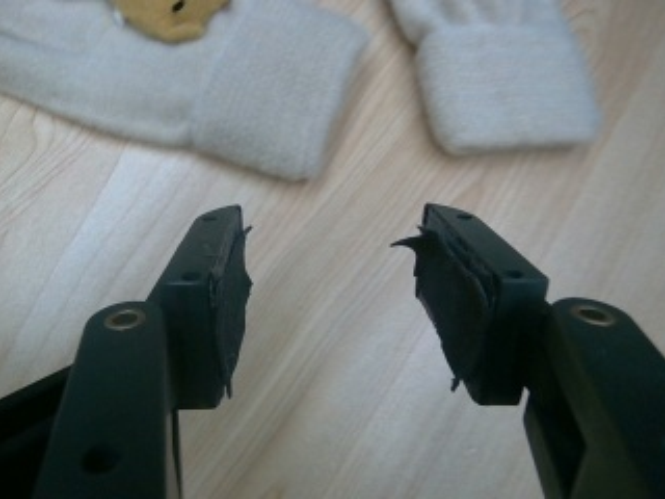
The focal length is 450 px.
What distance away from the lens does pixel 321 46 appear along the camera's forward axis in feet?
0.589

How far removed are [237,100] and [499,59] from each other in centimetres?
11.1

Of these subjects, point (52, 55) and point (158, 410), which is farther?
point (52, 55)

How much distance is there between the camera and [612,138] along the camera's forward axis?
0.709 ft

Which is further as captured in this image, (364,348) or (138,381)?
(364,348)

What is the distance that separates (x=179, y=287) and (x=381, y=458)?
117mm

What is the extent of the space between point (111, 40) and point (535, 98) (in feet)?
0.572

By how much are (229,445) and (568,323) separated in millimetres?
122

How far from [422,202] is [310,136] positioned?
5.5 cm

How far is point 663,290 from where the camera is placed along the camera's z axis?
0.654 ft

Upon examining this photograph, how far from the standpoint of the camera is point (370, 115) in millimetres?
198

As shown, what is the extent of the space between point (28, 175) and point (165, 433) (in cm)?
15.8

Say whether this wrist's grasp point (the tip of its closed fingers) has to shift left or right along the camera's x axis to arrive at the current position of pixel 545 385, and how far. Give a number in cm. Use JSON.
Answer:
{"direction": "right", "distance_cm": 3.8}

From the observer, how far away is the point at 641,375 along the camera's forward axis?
0.063 metres

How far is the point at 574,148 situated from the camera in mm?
211

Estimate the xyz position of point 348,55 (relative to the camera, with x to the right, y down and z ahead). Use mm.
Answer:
(6, -78, 182)

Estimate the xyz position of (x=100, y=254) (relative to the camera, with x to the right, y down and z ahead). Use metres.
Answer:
(-0.087, 0.002, 0.163)

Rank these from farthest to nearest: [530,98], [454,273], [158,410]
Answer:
1. [530,98]
2. [454,273]
3. [158,410]

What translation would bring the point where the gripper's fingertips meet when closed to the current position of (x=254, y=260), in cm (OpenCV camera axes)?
(-2.8, 0.9, 6.5)

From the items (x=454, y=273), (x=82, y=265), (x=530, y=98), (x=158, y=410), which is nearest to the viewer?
(x=158, y=410)

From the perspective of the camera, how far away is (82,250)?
0.533 feet

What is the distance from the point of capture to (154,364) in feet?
0.207

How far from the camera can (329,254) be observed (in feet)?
0.585

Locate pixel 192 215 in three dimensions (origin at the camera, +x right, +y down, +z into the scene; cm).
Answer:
(-5.5, -1.3, 17.3)

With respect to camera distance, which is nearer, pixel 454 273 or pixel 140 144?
pixel 454 273

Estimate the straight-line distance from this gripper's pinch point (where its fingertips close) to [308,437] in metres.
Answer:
0.088

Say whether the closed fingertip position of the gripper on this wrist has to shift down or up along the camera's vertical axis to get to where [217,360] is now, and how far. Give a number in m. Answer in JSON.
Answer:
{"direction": "down", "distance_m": 0.025}
